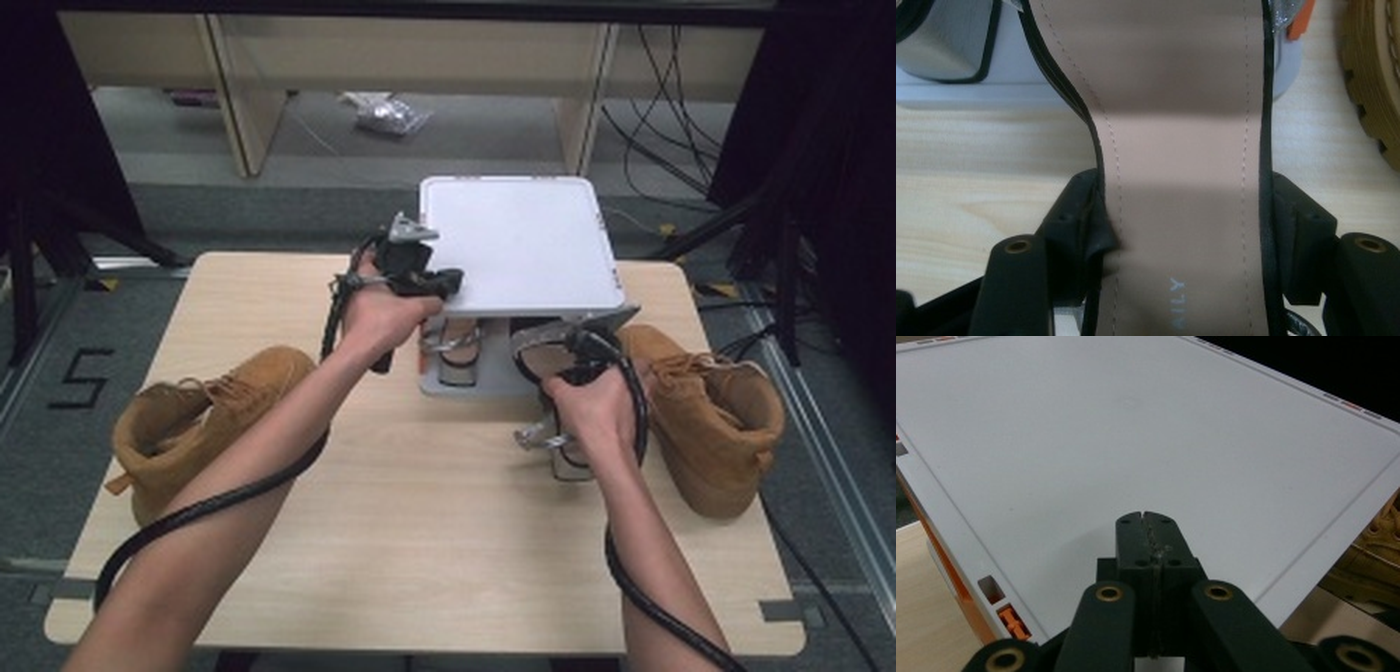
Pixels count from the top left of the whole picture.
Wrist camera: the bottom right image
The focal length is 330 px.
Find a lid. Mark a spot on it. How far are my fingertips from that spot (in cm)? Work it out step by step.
Where the fingertips would meet: pixel (1144, 539), depth ≈ 11.4 cm
Lid: pixel (1137, 450), depth ≈ 15.7 cm
Ahead = object depth - fingertip depth = 15.7 - 11.4 = 4.3 cm
Right of the fingertips ≈ 0.0 cm
Down from the fingertips ≈ -4.0 cm
Straight-line distance = √(ahead² + right² + down²) = √(4.3² + 0.0² + (-4.0)²) = 5.9 cm
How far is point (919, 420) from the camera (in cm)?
15.6
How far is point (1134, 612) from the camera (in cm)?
6.2
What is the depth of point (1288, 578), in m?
0.111
